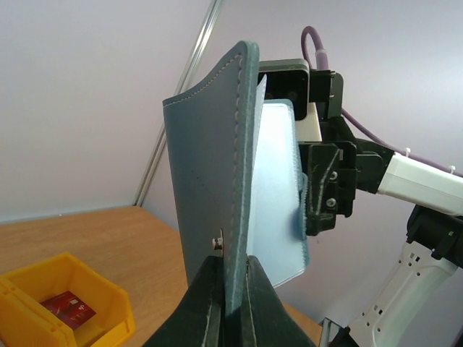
range to the yellow bin at <27, 324> from gripper tips:
15.6 inches
